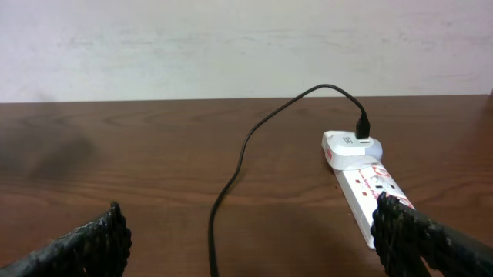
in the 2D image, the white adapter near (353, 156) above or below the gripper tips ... above
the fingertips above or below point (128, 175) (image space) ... below
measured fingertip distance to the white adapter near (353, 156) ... 0.269 m
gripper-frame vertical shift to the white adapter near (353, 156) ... 0.086 m down
